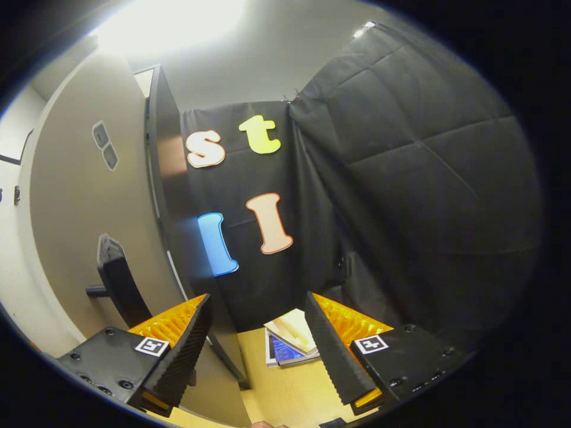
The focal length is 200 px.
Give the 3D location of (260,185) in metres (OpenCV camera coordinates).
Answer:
(-0.115, -0.156, 0.878)

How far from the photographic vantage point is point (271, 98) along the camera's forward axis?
39.58 inches

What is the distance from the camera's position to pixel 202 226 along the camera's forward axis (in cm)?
68.2

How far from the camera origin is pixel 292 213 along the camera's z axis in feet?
3.05

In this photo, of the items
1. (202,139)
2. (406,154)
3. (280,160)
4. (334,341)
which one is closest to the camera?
(334,341)

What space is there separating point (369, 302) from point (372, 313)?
7.3 cm

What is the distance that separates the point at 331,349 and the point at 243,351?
727 mm

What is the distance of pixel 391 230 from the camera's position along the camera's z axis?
2.036 ft

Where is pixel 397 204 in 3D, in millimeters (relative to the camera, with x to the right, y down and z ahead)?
(383, -37, 558)

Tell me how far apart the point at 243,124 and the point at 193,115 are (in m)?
0.29

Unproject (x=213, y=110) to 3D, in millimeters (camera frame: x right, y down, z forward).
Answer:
(-375, -667, 855)

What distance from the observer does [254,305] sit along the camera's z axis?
76.8 cm

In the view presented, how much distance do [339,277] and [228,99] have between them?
52.45 inches

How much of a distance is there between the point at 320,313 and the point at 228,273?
0.71 metres

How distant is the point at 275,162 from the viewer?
92.8 cm

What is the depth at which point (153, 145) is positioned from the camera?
0.793 ft

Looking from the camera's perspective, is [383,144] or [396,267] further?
[396,267]

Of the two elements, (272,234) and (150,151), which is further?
(272,234)

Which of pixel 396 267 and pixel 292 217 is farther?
pixel 292 217

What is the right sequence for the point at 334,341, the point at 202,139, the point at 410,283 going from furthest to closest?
the point at 202,139 > the point at 410,283 > the point at 334,341

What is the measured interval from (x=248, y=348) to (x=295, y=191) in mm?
857

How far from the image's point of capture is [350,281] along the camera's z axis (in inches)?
35.23

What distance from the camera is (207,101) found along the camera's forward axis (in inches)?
34.29
